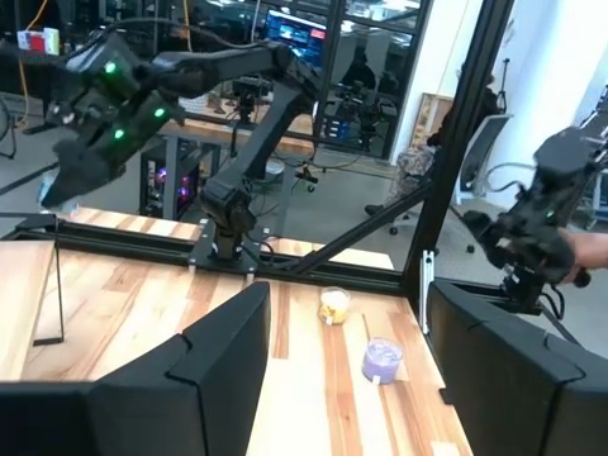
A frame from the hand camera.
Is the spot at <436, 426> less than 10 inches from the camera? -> nope
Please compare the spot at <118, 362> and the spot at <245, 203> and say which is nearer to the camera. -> the spot at <118, 362>
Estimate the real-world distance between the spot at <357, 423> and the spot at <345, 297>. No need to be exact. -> 10 inches
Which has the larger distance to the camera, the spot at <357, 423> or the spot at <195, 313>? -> the spot at <195, 313>
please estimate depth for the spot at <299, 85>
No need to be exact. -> 30 inches
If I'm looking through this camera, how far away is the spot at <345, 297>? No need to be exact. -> 30 inches
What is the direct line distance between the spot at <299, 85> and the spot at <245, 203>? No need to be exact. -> 9 inches
